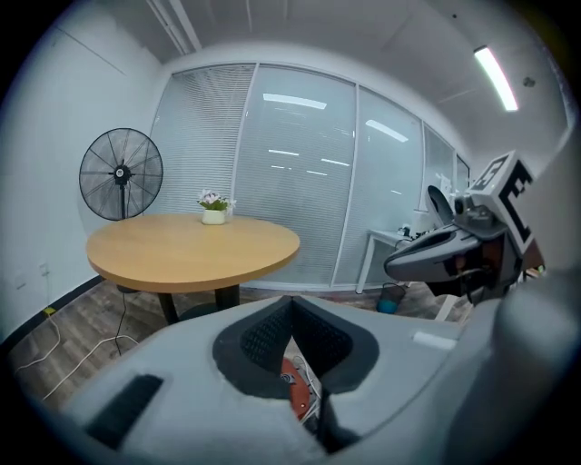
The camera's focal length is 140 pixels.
Input: Which is further into the scene, the spot at x=295, y=207 or the spot at x=211, y=289?
Output: the spot at x=295, y=207
Input: which is deeper the round wooden table at pixel x=191, y=244 or the small flower pot at pixel x=213, y=212
Output: the small flower pot
Input: How much distance separates the camera from the spot at x=354, y=269 in meters?
Output: 1.44 m
Input: How far away from the viewer does the spot at x=359, y=201 sit in meters?
Output: 1.29 m
Input: For this image, determine the depth of the spot at x=362, y=302. Use meters.
Output: 1.25 m
Input: I'd like to know the distance between the round wooden table at pixel x=191, y=244 and the spot at x=354, y=269. Use meters.
Output: 1.55 m
Input: Checking: how far is the spot at x=358, y=263 from my camera right now in meters?
Output: 1.43 m
